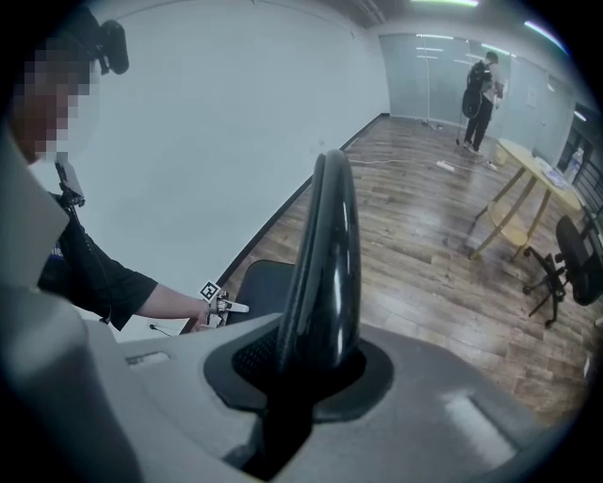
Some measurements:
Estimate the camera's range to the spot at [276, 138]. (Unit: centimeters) 105 cm
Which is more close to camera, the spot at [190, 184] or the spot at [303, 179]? the spot at [190, 184]
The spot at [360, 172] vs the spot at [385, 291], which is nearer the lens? the spot at [385, 291]
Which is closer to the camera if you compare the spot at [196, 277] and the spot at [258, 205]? the spot at [196, 277]
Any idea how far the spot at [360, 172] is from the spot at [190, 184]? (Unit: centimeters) 161 cm
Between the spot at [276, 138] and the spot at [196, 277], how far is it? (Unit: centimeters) 131 cm
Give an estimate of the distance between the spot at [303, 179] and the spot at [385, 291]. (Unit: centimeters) 131 cm
